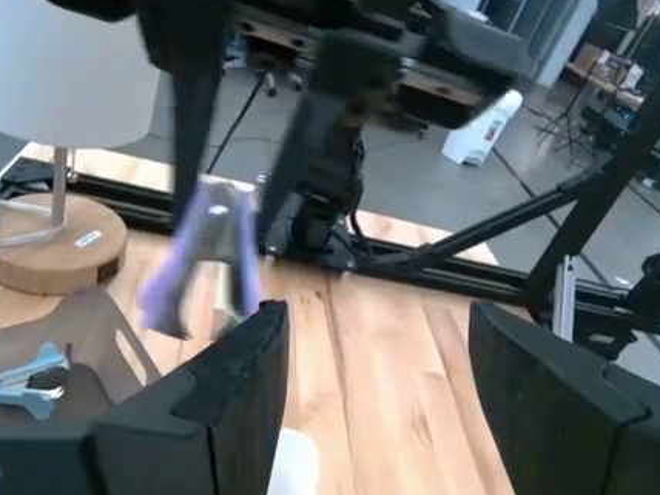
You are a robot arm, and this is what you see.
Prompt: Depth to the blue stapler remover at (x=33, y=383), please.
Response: approximately 39.9 centimeters

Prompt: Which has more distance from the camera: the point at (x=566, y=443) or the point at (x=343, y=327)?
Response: the point at (x=343, y=327)

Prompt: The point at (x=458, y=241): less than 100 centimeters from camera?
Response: yes

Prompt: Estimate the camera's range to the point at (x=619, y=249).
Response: approximately 344.8 centimeters

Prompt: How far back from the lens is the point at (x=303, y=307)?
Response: approximately 60.7 centimeters

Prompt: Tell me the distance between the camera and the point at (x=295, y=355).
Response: approximately 54.0 centimeters

